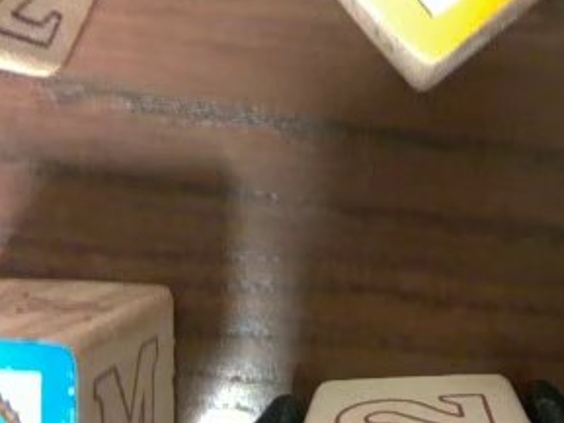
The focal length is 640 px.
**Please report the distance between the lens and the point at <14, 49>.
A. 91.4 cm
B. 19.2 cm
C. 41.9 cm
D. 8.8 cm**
D

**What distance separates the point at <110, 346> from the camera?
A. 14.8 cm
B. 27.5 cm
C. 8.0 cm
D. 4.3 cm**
C

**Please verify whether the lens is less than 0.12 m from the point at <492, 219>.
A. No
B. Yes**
B

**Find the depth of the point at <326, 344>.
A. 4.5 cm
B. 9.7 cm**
B

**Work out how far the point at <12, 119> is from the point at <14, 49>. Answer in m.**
0.017 m.

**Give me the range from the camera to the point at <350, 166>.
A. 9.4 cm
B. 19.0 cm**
A

